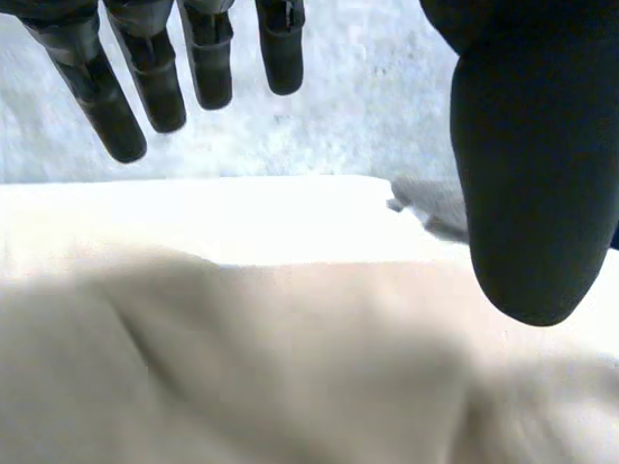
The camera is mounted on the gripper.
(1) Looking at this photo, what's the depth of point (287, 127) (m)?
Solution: about 0.782 m
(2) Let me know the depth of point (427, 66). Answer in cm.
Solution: about 93.2 cm
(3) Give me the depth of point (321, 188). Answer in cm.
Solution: about 74.9 cm
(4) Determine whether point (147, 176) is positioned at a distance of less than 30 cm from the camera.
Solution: no
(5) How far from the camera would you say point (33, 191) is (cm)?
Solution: about 54.4 cm
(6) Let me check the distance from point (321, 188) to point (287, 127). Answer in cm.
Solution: about 13.1 cm
